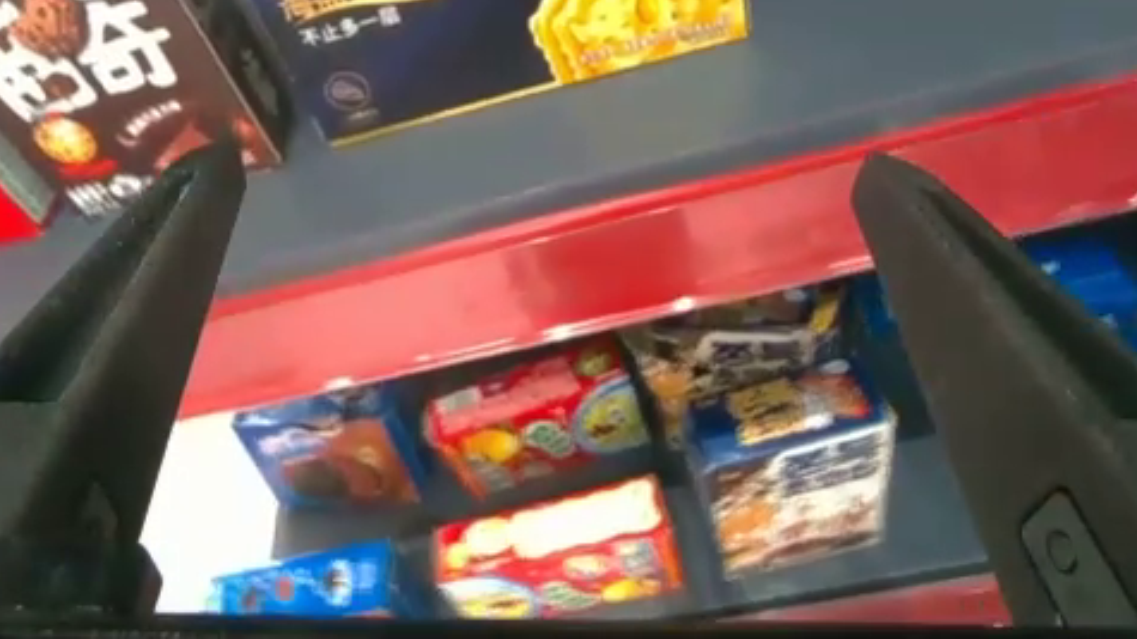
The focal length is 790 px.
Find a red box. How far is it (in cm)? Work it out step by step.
Pixel: (546, 415)
Opposite edges: (438, 450), (631, 386)
Size in the image = √((631 - 438)² + (450 - 386)²) = 203 px
Real size ≈ 15.9 cm
Distance = focal length × real size / size in the image = 790 × 15.9 / 203 = 61.9 cm
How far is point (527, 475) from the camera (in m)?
0.651
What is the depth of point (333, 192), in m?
0.296
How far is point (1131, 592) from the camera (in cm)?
6.9
